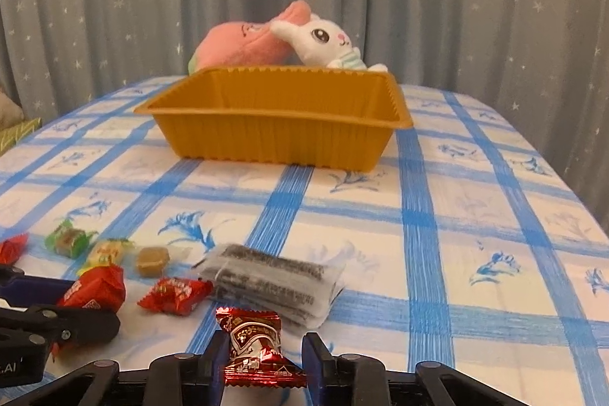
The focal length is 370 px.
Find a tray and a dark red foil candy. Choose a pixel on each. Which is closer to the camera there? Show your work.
Tray: pixel (289, 115), depth: about 29.6 cm
Dark red foil candy: pixel (173, 295), depth: about 20.1 cm
Compare the depths: 20.1 < 29.6
Closer: dark red foil candy
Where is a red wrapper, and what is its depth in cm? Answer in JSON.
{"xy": [257, 363], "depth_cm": 12.8}
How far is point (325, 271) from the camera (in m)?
0.226
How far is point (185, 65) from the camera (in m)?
0.806
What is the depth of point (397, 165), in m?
0.358
